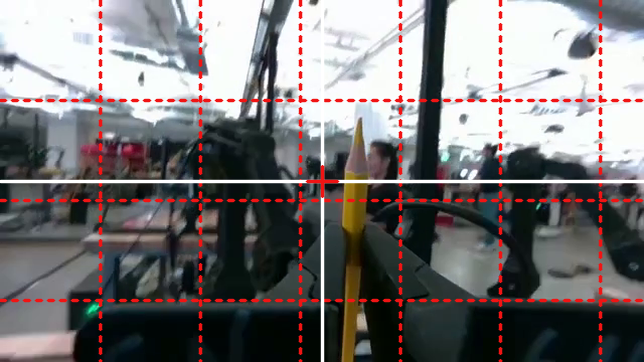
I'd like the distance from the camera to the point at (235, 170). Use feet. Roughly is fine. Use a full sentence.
Seen from the camera, the point at (235, 170) lies at a depth of 2 ft.
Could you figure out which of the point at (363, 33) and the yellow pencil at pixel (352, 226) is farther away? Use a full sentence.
For the point at (363, 33) versus the yellow pencil at pixel (352, 226), the deeper object is the point at (363, 33).
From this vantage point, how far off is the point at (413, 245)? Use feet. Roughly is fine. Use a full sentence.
The distance between the lens and the point at (413, 245) is 2 ft.
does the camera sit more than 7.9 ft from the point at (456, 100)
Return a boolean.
True
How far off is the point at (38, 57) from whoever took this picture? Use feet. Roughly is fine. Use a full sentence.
Measured from the camera, the point at (38, 57) is 14 ft away.
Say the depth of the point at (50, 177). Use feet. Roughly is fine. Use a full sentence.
The depth of the point at (50, 177) is 15 ft.
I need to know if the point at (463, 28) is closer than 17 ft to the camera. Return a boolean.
True
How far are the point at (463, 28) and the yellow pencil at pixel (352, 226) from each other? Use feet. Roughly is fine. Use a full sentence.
The point at (463, 28) and the yellow pencil at pixel (352, 226) are 14 ft apart.
